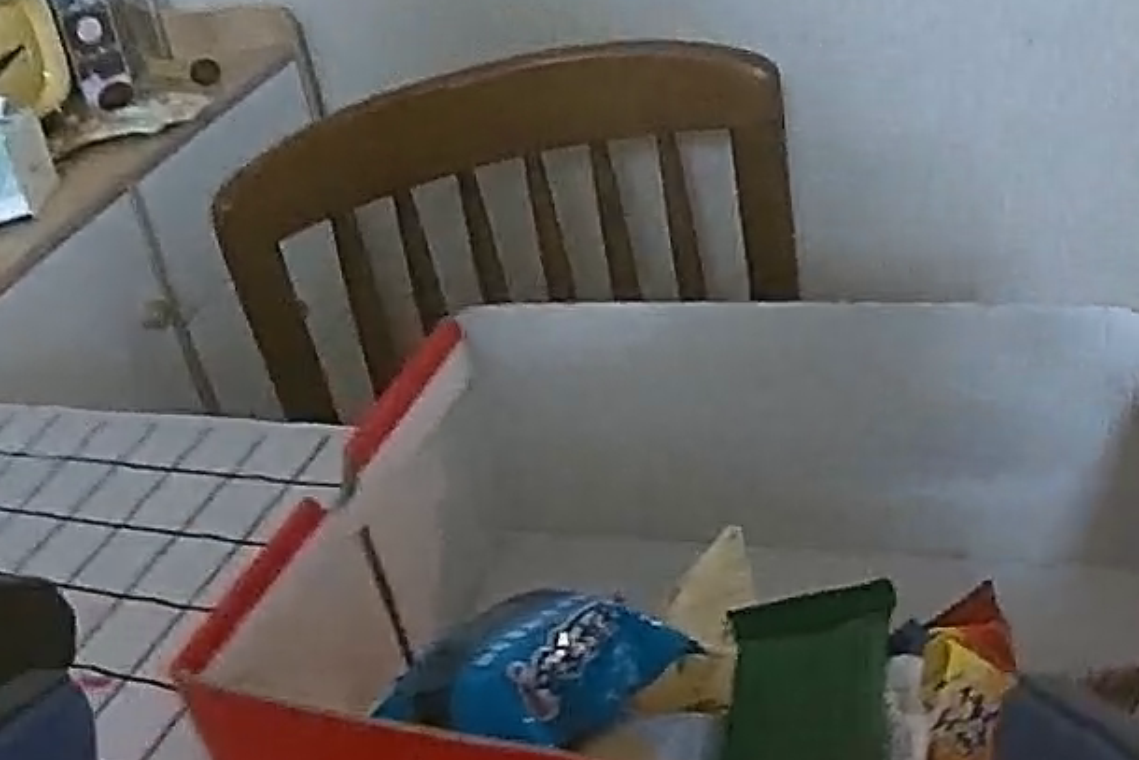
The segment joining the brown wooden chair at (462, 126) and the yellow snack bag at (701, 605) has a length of 68.6cm.
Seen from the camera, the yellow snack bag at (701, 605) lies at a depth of 45.3cm.
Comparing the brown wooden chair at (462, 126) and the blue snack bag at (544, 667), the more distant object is the brown wooden chair.
